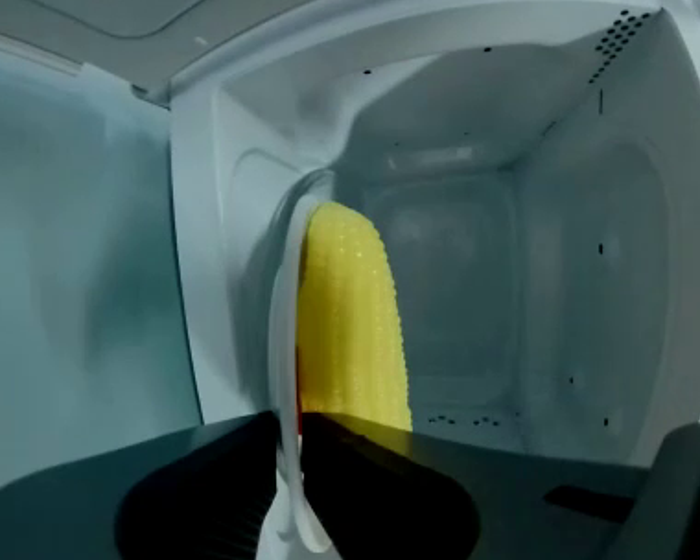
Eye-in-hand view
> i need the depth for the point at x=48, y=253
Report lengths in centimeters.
6.1 cm
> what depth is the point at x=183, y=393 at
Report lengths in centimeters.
11.5 cm
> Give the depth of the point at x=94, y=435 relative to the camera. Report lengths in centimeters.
6.9 cm
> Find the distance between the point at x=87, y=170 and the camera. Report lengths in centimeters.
7.4 cm
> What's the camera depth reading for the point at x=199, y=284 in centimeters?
10.4 cm
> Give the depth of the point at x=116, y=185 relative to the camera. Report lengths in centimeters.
8.7 cm
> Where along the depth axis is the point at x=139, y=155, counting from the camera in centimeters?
9.6 cm
